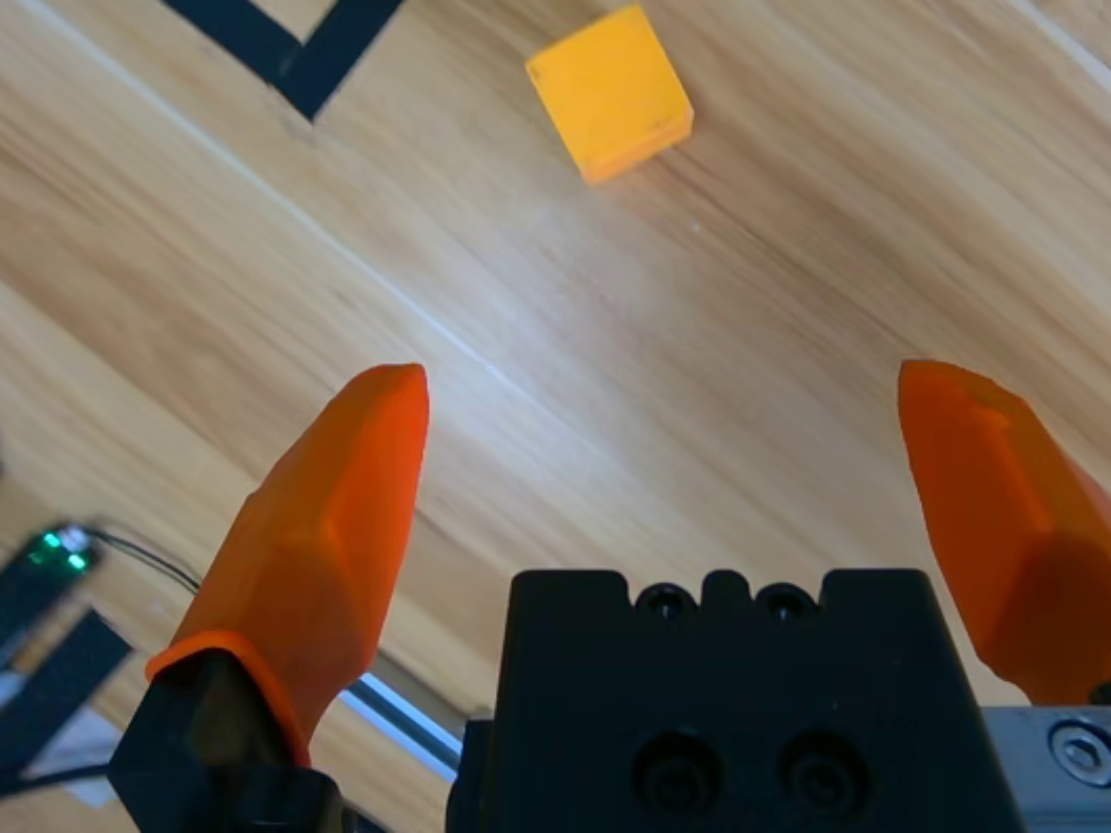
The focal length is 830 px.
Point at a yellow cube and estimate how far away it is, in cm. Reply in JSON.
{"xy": [611, 87], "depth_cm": 25.3}
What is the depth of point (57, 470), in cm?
31.2
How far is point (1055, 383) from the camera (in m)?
0.299
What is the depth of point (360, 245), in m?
0.301
